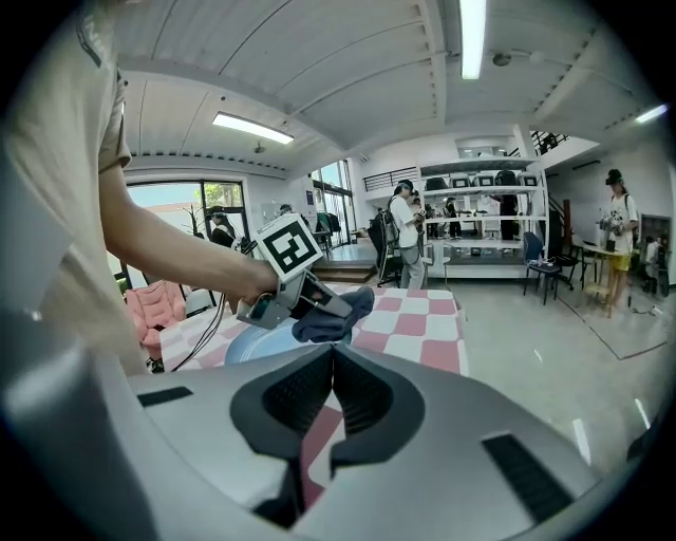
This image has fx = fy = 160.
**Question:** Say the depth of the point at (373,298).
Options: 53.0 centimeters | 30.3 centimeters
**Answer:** 30.3 centimeters

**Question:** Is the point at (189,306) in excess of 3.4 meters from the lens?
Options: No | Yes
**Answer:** No

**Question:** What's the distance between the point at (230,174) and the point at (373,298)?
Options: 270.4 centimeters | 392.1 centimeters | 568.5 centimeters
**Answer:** 392.1 centimeters

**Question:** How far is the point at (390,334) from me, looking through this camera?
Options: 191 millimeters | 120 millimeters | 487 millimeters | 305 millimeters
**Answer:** 305 millimeters

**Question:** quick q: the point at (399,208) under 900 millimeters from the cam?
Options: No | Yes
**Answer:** No

